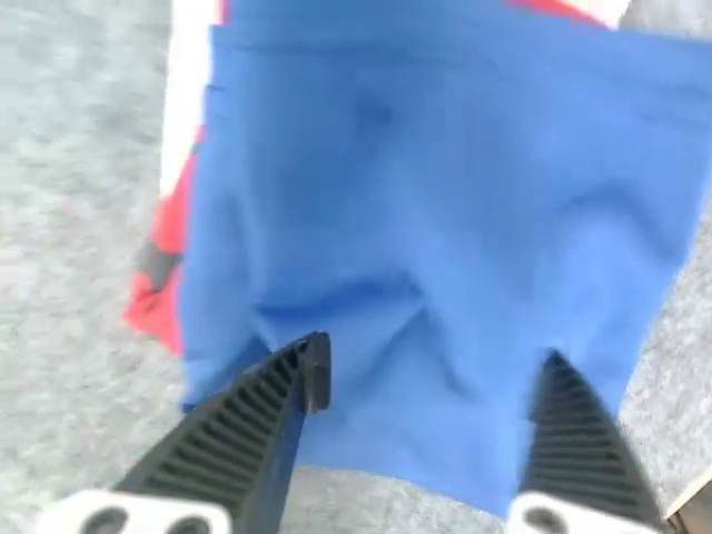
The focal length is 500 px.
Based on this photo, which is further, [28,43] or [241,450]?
[28,43]

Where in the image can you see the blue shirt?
[445,200]

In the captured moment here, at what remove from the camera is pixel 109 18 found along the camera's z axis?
17.9 cm

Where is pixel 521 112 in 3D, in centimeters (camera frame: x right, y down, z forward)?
(4.9, -4.9, 16.1)

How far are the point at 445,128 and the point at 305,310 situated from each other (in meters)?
0.076

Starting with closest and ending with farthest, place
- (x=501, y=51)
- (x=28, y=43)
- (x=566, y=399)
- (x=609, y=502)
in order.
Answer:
(x=609, y=502) → (x=566, y=399) → (x=501, y=51) → (x=28, y=43)

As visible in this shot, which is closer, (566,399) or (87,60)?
(566,399)

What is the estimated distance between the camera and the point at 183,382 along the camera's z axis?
0.217 metres

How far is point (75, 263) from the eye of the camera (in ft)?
0.666

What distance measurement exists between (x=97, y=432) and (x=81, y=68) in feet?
0.498

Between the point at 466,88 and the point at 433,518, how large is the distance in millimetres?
188

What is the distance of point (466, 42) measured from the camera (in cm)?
15.8

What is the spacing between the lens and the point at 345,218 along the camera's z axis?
0.167m

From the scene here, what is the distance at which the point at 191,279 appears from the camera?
0.567 ft

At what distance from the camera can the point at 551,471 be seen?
8.5 cm

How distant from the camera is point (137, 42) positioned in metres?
0.181

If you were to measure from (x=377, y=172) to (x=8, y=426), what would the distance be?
20.1 centimetres

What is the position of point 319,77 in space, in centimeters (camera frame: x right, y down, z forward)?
(-1.5, -6.0, 15.8)
